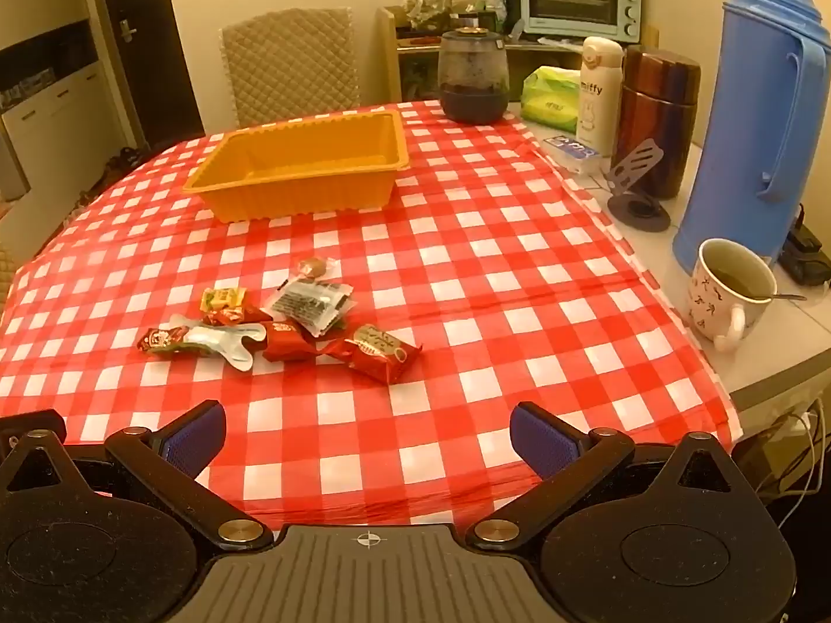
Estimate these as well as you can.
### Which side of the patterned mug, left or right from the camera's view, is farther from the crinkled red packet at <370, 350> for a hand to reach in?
right

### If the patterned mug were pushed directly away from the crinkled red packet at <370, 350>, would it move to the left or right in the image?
right

